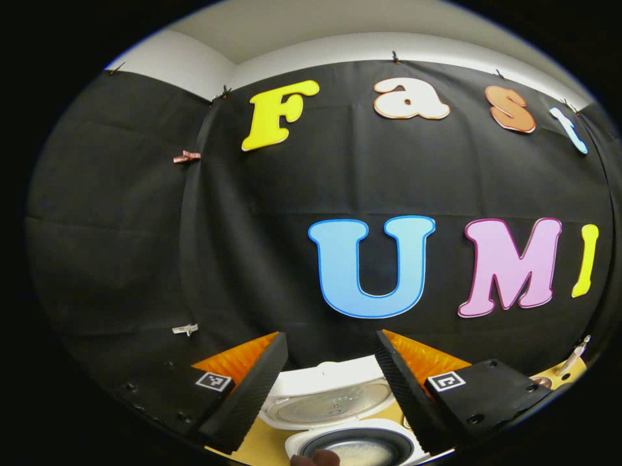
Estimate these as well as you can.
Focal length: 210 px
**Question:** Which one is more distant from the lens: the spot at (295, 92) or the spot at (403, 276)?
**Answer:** I think the spot at (295, 92).

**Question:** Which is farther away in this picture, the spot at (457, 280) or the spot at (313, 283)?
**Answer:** The spot at (313, 283) is further.

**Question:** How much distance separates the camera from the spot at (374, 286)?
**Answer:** Maybe 49.9cm.

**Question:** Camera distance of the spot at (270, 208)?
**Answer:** It's 61.0cm away.

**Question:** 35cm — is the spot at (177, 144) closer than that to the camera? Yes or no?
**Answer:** no

